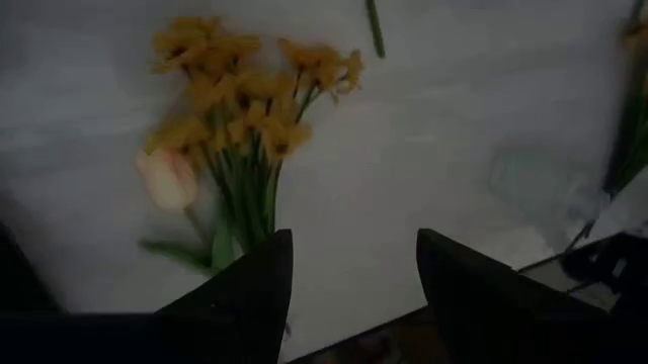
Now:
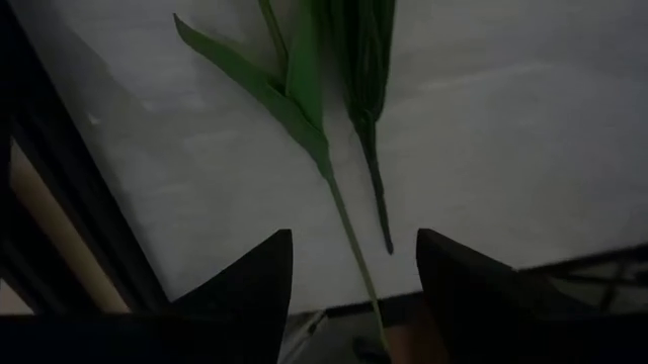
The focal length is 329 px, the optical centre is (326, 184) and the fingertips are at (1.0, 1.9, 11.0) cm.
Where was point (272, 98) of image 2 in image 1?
[202, 269]
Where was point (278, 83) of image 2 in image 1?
[205, 259]
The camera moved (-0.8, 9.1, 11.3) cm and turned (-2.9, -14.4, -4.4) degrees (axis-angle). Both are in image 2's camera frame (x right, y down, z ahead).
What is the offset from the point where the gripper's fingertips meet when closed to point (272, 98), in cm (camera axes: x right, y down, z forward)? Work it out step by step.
Match in image 1: (202, 269)
Lens distortion: small
Without the rotation = (202, 269) rotated by (2.9, 14.4, 4.4) degrees = (286, 241)
Parallax in y = 241 − 98 = 143 px
Pixels from centre = 241 − 184 = 57 px
Depth = (focal length × move down − pixels from centre × move ahead) / parallax = (329 × 9.1 − 57 × 11.3) / 143 = (2993.9 − 644.1) / 143 = 2349.8 / 143 = 16.4 cm
Right of the camera = (x − centre x) × depth / focal length = (272 − 326) × 16.4 / 329 = -2.7 cm
Down from the camera = (y − centre y) × depth / focal length = (98 − 184) × 16.4 / 329 = -4.3 cm
From the fingertips = (right, down, depth) − fingertips = (-2.7, -4.3, 16.4) − (1.0, 1.9, 11.0) = (-3.7, -6.2, 5.4) cm
Between the fingers? no
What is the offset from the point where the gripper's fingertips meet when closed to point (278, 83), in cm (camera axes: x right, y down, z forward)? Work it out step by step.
Match in image 1: (205, 259)
Lens distortion: small
Without the rotation = (205, 259) rotated by (2.9, 14.4, 4.4) degrees = (289, 232)
Parallax in y = 232 − 83 = 149 px
Pixels from centre = 232 − 184 = 48 px
Depth = (focal length × move down − pixels from centre × move ahead) / parallax = (329 × 9.1 − 48 × 11.3) / 149 = (2993.9 − 542.4) / 149 = 2451.5 / 149 = 16.5 cm
Right of the camera = (x − centre x) × depth / focal length = (278 − 326) × 16.5 / 329 = -2.4 cm
Down from the camera = (y − centre y) × depth / focal length = (83 − 184) × 16.5 / 329 = -5.1 cm
From the fingertips = (right, down, depth) − fingertips = (-2.4, -5.1, 16.5) − (1.0, 1.9, 11.0) = (-3.4, -7.0, 5.5) cm
Between the fingers? no
